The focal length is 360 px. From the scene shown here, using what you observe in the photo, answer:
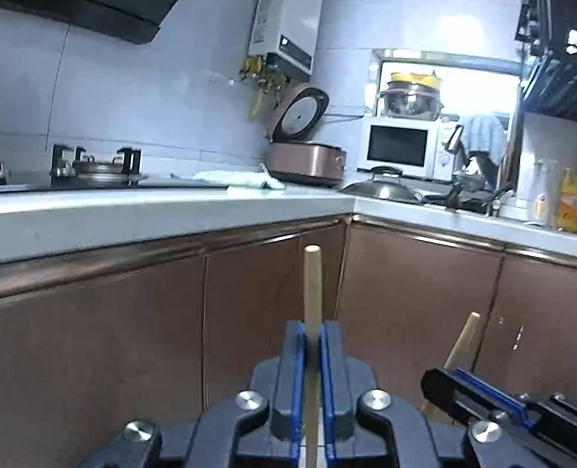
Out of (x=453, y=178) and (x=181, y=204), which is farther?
(x=453, y=178)

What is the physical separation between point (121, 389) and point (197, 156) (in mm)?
962

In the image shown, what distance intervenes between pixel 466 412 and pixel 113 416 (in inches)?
16.32

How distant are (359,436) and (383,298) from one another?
0.964 m

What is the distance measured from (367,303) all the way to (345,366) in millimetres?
961

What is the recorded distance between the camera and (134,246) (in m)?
0.374

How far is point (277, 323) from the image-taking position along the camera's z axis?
737 mm

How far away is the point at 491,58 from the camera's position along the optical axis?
1.237 meters

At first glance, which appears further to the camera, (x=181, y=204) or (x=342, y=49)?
(x=342, y=49)

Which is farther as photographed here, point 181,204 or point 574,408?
point 181,204

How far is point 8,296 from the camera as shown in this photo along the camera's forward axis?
0.243 m

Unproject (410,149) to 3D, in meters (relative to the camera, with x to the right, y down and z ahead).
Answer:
(0.506, -0.354, 1.399)

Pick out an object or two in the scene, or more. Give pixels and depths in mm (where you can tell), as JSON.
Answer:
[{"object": "microwave", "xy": [406, 148], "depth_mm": 1410}, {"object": "L-shaped white counter", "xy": [85, 217], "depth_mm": 304}, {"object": "wooden chopstick", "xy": [312, 293]}]

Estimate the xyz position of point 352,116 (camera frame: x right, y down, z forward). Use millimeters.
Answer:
(287, -539, 1548)

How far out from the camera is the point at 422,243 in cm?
92.2

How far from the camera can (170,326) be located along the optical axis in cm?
45.0

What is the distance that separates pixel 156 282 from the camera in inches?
16.35

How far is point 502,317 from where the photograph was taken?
0.826m
